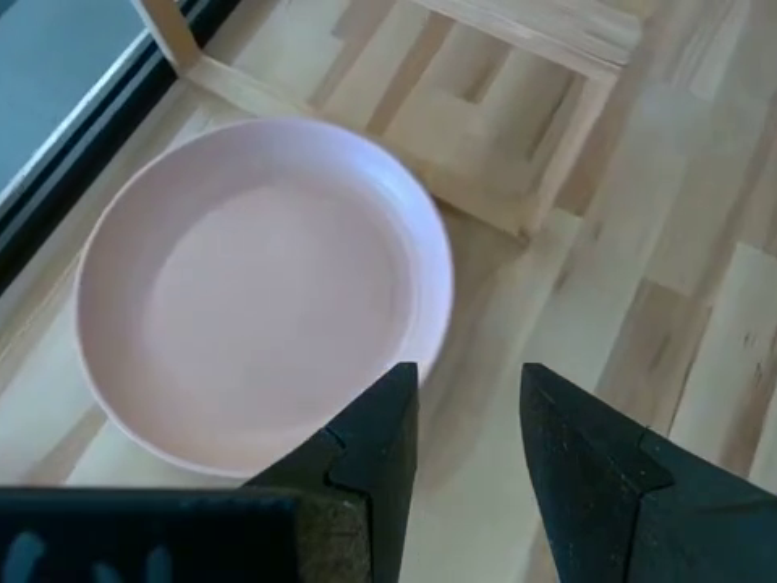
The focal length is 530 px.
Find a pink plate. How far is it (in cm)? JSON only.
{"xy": [266, 277], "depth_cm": 30.0}
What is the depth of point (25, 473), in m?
0.265
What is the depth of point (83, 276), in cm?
26.9
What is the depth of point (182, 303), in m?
0.294
